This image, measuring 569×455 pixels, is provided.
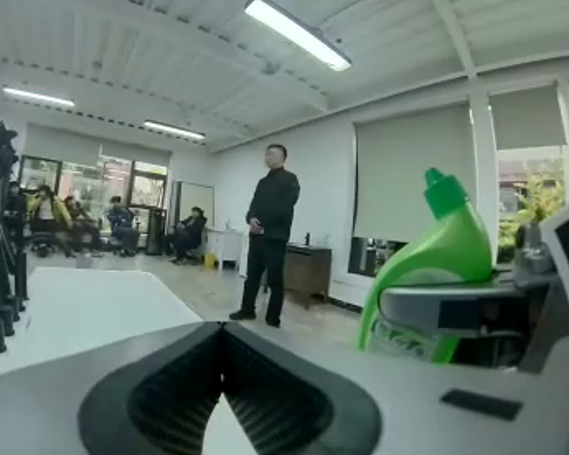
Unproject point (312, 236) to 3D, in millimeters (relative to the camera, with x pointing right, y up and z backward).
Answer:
(434, -142, -3943)

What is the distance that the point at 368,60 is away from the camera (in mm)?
2578

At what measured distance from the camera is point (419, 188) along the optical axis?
310.3cm

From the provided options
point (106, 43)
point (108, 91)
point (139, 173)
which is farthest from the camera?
point (139, 173)

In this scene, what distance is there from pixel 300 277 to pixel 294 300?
1.334ft

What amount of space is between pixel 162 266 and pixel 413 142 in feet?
14.608

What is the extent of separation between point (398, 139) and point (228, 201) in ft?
11.713

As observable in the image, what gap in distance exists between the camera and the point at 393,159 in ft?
10.796

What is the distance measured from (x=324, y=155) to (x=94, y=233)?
445.6cm

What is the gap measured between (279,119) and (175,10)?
270.7 cm

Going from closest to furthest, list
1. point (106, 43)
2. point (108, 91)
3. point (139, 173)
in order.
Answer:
point (106, 43), point (108, 91), point (139, 173)

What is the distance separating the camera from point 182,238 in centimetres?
475.3

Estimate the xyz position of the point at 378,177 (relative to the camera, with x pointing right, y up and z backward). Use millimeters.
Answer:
(1304, 663, -3425)

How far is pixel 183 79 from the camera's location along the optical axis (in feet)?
9.886

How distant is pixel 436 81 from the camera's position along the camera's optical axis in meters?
2.543

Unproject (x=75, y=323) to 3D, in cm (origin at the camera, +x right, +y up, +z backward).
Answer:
(-75.0, -39.4, -69.7)

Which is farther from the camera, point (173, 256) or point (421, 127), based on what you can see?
point (173, 256)

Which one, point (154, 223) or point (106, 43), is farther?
point (154, 223)

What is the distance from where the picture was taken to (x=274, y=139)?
4535 millimetres

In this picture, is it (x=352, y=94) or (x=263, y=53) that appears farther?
(x=352, y=94)

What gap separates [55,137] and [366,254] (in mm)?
5930

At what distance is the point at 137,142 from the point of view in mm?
4222

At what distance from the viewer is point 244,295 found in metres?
2.570
